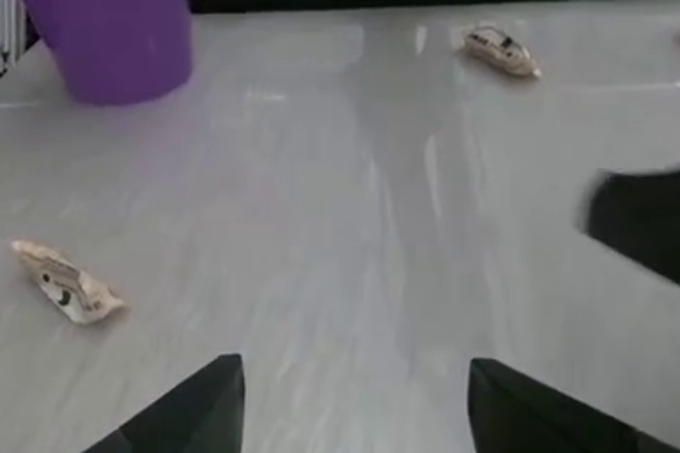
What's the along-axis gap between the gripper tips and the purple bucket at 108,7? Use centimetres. 35.3
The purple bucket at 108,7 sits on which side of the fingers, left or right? left
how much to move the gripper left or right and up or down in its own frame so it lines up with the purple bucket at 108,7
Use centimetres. left: 15.0, up: 9.6
